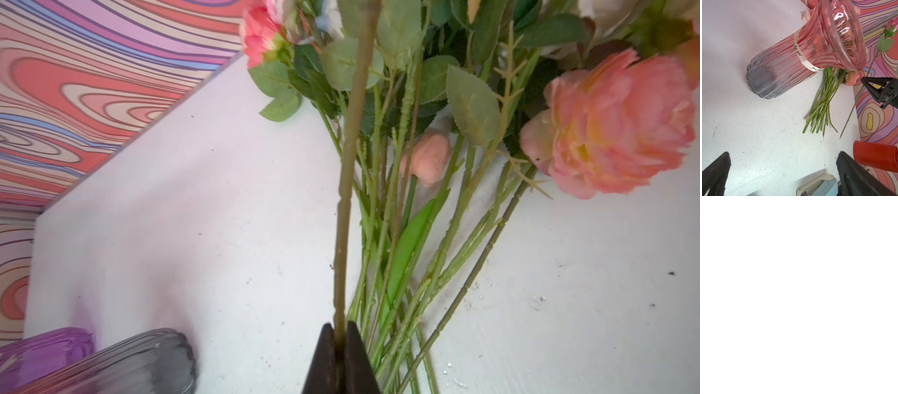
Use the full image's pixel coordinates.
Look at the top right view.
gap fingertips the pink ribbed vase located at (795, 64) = 120mm
